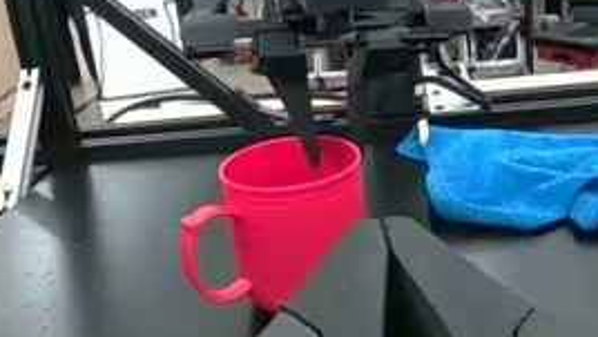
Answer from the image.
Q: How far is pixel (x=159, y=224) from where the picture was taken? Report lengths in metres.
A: 0.617
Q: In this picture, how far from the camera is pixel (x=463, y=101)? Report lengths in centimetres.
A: 76.6
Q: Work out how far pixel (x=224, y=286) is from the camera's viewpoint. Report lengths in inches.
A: 19.9
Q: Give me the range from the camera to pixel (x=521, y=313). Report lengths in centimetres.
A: 7.2
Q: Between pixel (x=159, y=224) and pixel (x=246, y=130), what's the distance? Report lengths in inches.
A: 7.7
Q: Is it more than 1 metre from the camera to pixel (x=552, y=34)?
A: Yes.
